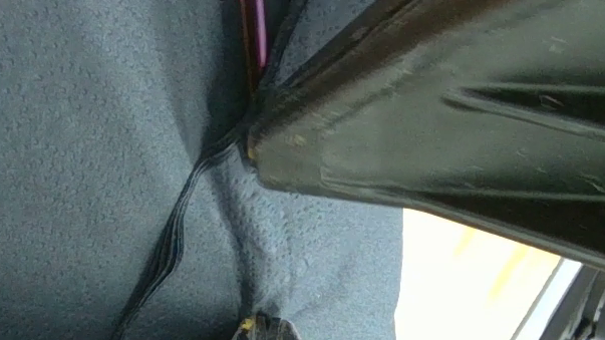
**Question:** Can you tell how far pixel (211, 263) is from the camera?
**Answer:** 12.7 cm

**Question:** Where along the depth axis is pixel (225, 165), counting from the camera?
**Answer:** 12.3 cm

**Question:** For this image, determine the depth of the paper napkin at (54, 187).
**Answer:** 9.7 cm

**Question:** Estimate the camera's range to pixel (67, 147).
**Answer:** 9.7 cm

